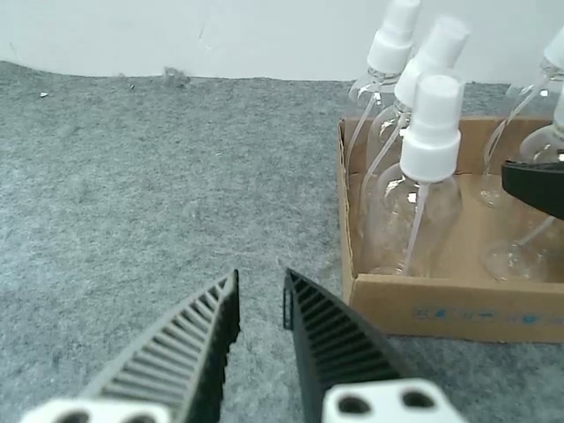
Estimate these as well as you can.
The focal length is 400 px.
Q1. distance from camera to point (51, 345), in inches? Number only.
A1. 9.1

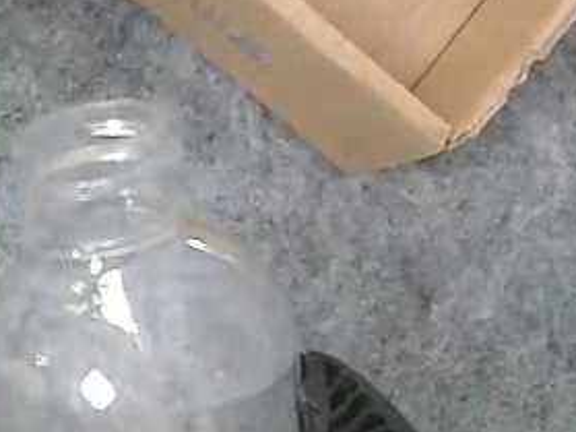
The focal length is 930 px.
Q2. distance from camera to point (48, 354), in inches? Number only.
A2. 5.2

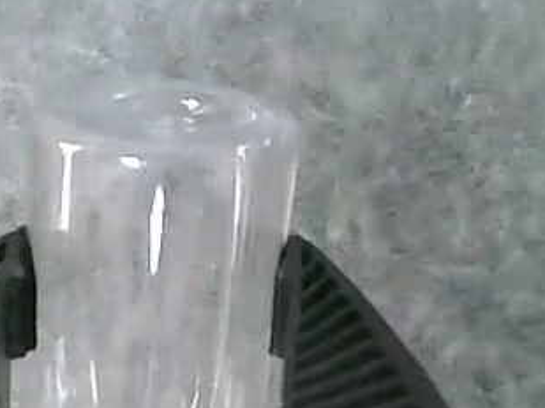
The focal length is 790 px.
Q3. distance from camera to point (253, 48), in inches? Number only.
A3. 7.7

